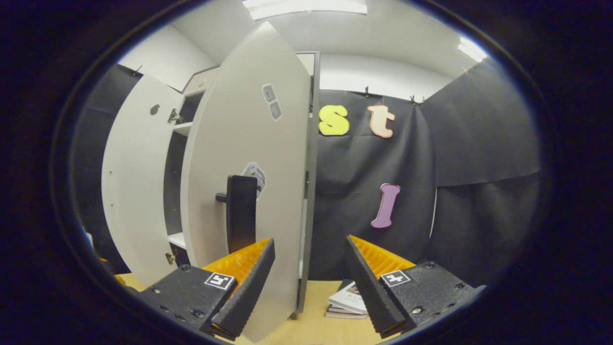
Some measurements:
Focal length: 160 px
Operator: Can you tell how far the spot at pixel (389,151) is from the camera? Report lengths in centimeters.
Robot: 80
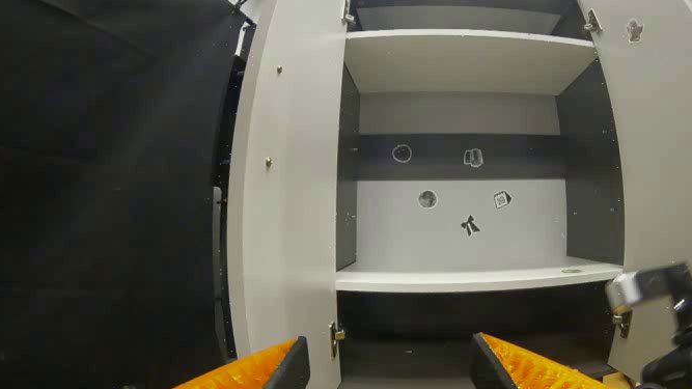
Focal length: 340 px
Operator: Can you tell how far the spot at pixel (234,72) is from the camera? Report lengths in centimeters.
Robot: 118
